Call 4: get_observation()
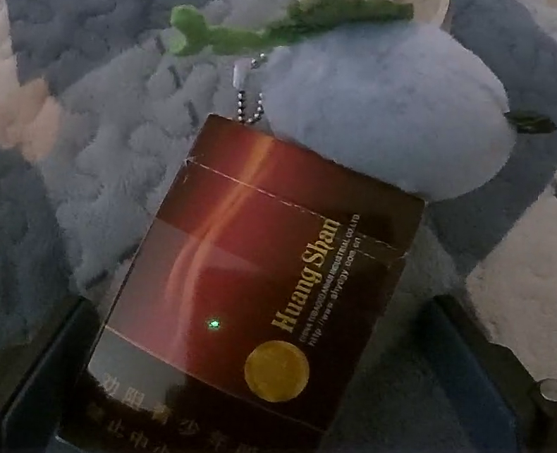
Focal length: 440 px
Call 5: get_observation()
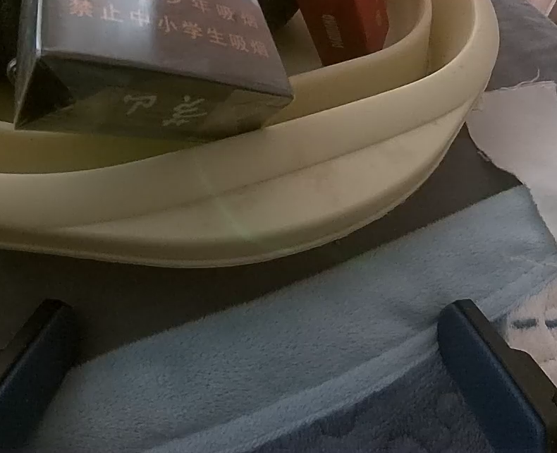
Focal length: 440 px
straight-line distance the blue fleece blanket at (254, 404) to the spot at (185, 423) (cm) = 2
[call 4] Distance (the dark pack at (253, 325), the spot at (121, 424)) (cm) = 4
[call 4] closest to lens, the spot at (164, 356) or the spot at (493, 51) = spot at (164, 356)
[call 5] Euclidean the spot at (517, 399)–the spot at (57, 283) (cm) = 13
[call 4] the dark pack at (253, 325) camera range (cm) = 10
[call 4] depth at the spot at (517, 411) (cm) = 7
